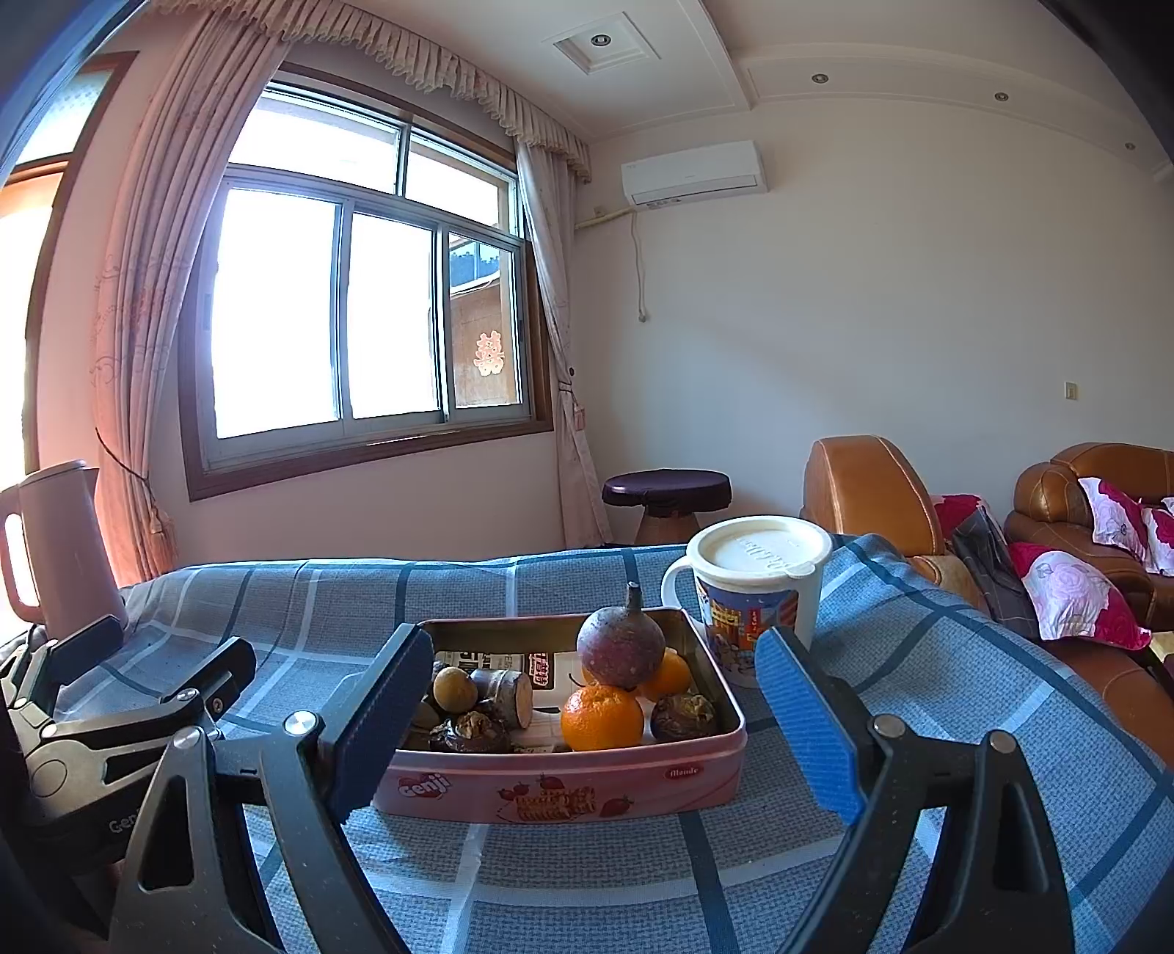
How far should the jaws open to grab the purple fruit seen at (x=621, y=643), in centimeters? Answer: About 4.7 centimeters across.
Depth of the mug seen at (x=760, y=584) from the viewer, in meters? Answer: 0.245 meters, roughly.
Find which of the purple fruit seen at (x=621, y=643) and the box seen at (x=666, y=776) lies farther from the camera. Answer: I'd go with the purple fruit.
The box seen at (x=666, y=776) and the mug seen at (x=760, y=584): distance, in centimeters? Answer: About 12.1 centimeters.
